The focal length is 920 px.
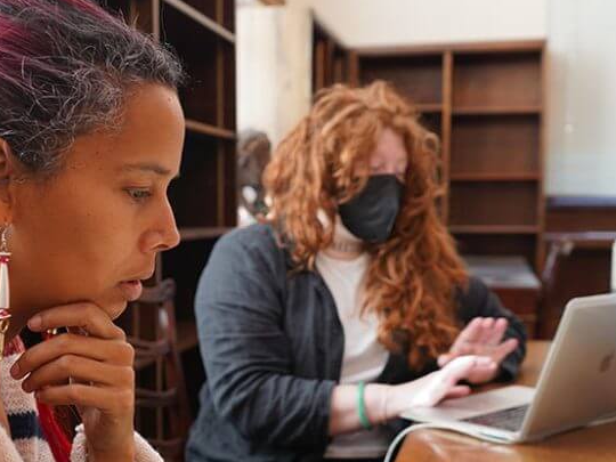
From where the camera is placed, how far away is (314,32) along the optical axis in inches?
187

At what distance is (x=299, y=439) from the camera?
62.5 inches

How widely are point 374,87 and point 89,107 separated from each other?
1258 millimetres

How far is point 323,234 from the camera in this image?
1821mm

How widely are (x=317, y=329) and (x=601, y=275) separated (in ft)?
13.9

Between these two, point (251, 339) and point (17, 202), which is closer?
point (17, 202)

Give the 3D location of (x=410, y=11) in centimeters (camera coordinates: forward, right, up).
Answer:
(610, 65, 141)

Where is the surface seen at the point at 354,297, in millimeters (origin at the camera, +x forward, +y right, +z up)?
(1851, 92, -133)

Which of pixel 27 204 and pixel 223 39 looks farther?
pixel 223 39

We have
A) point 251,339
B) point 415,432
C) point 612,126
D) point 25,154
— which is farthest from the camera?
point 612,126

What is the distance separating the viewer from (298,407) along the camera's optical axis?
1580 millimetres

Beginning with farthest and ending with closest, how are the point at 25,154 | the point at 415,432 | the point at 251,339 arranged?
the point at 251,339 → the point at 415,432 → the point at 25,154

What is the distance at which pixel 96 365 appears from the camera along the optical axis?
873 millimetres

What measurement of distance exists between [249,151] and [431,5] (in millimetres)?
2937

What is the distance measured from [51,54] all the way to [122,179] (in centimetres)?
13

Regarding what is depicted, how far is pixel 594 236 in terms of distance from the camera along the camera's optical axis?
5471 mm

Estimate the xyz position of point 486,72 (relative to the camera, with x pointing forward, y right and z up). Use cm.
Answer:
(580, 109, 97)

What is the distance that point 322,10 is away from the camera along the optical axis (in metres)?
6.16

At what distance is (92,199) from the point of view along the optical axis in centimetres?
80

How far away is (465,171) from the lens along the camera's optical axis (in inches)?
228

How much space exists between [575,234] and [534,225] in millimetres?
244

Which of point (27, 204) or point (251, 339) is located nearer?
point (27, 204)

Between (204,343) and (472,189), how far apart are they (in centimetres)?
432
